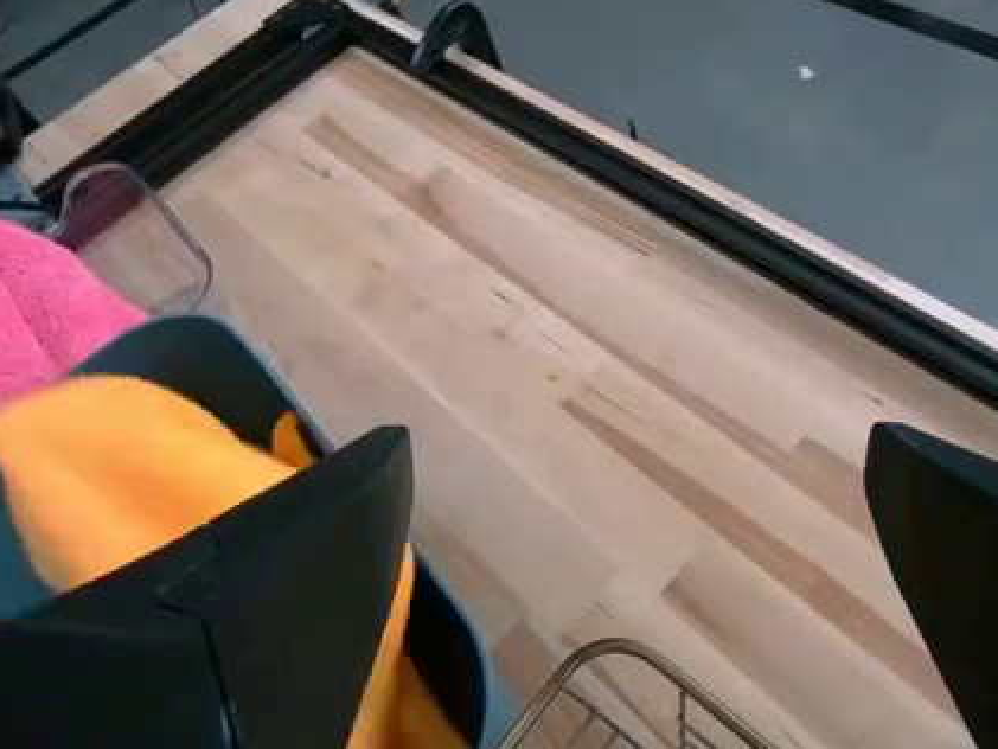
Q1. Tell me how much farther the gripper must advance to line up with the pink towel at pixel x=27, y=311. Use a full sentence.
A1. Along where the gripper points, the separation between its tips and the pink towel at pixel x=27, y=311 is 0.300 m.

Q2. In the gripper's own frame, what is the left/right and up/down move toward the cloth at pixel x=126, y=468? Use a full sentence.
A2. Aiming the tool tip at the cloth at pixel x=126, y=468 without moving forward requires 0.148 m to the left and 0.068 m down.

Q3. What forward advance puts the fingertips level with the cloth at pixel x=126, y=468? Use a full sentence.
A3. Measured along the approach axis, the fingertips are short of the cloth at pixel x=126, y=468 by 0.109 m.

